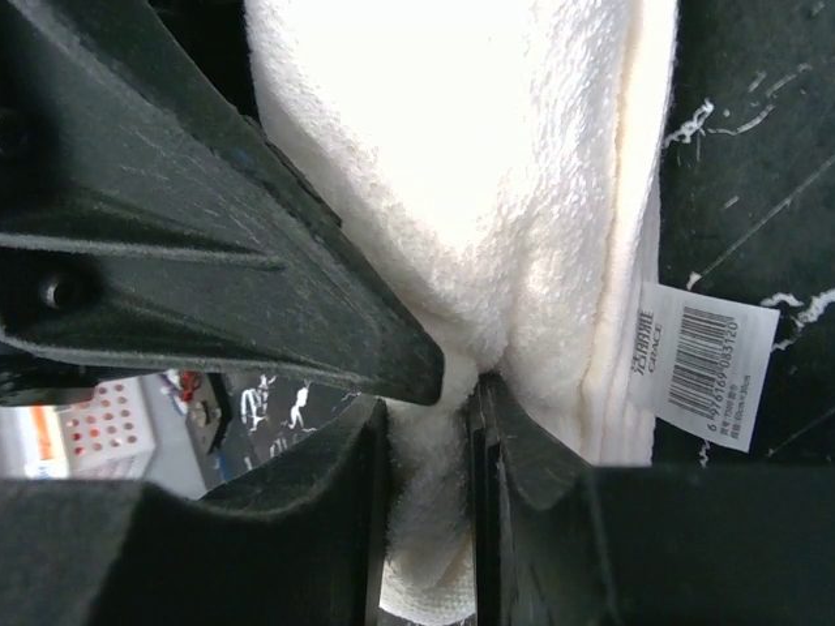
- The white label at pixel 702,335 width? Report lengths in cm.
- 3 centimeters
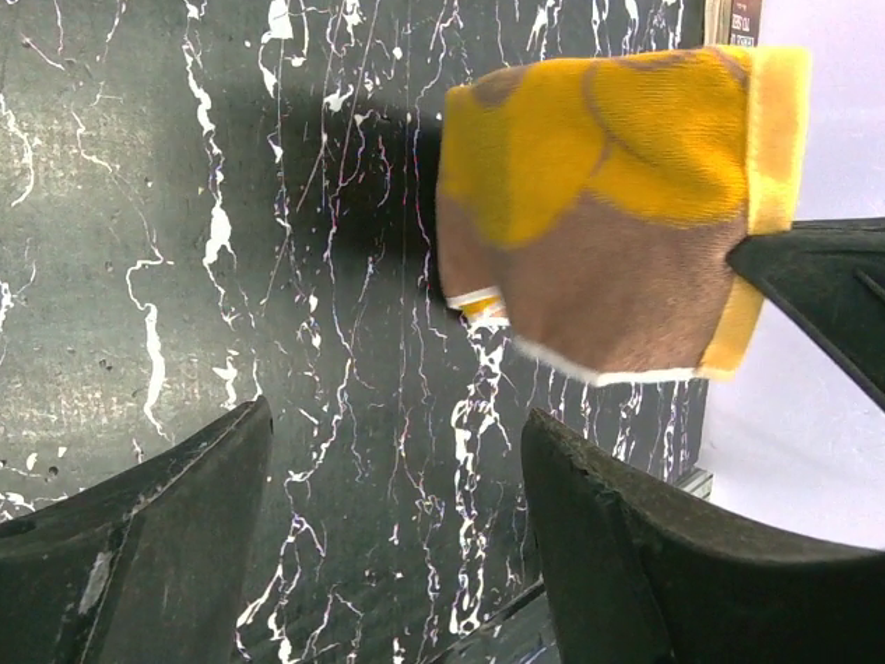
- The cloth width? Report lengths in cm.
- 12 centimeters
